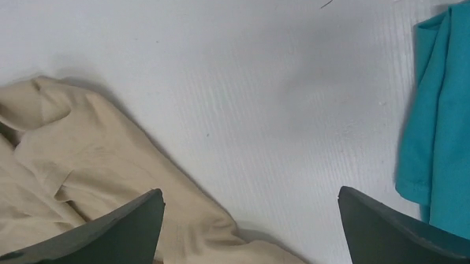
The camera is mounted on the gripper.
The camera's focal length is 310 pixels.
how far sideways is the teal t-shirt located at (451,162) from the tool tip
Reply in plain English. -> Seen from the wrist camera, the teal t-shirt is offset from the fingertips by 151 millimetres to the right.
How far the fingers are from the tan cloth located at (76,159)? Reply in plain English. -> The Euclidean distance from the gripper fingertips to the tan cloth is 299 millimetres.
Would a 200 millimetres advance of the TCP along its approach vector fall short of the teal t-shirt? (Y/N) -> N.
